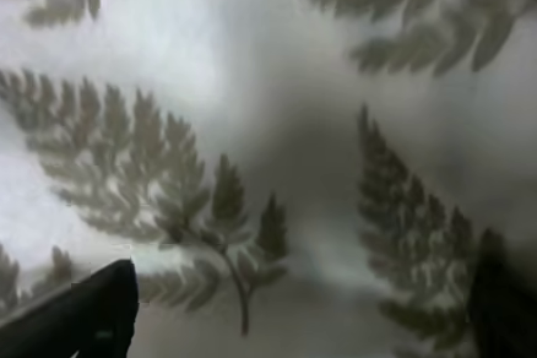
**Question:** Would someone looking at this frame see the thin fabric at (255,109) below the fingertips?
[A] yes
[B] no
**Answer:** B

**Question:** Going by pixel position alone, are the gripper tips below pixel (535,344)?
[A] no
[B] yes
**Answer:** A

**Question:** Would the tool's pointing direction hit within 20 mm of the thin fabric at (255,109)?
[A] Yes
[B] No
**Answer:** B

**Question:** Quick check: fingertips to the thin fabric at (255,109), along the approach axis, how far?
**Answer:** 1.5 cm.

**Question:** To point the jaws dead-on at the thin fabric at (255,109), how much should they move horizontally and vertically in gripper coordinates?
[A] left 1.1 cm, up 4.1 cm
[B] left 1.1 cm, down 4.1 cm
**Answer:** A

